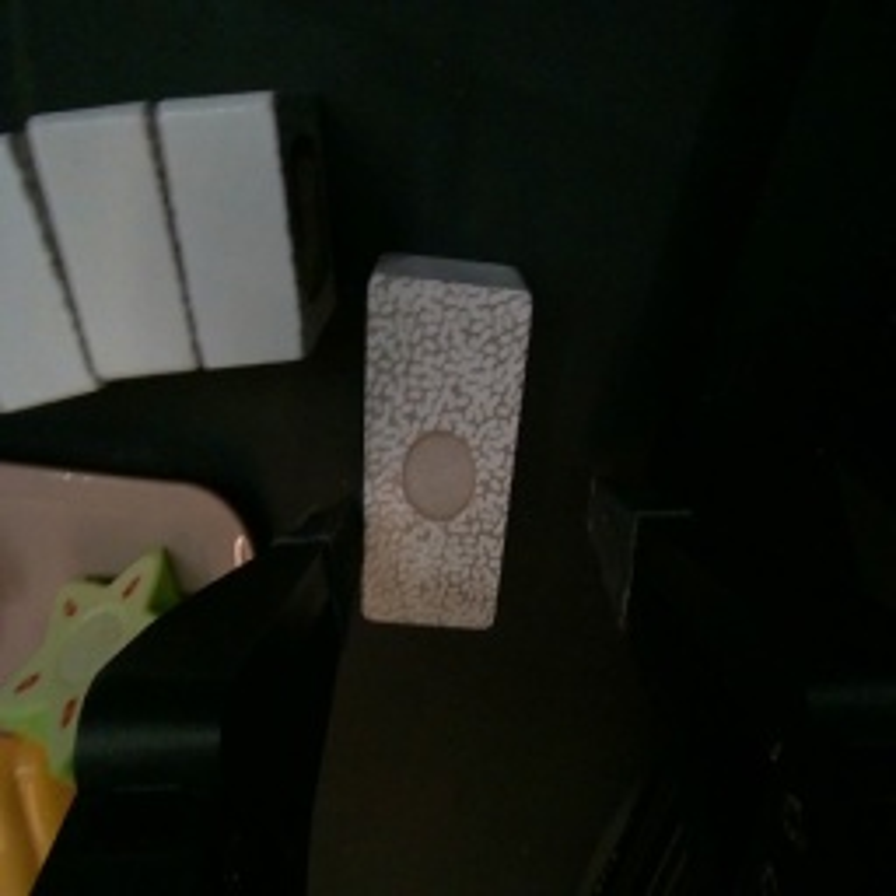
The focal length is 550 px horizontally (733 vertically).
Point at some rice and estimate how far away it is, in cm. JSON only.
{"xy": [446, 491], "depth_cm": 13.7}
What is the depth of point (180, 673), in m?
0.075
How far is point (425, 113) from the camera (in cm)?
13.4
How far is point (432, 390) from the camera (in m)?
0.129
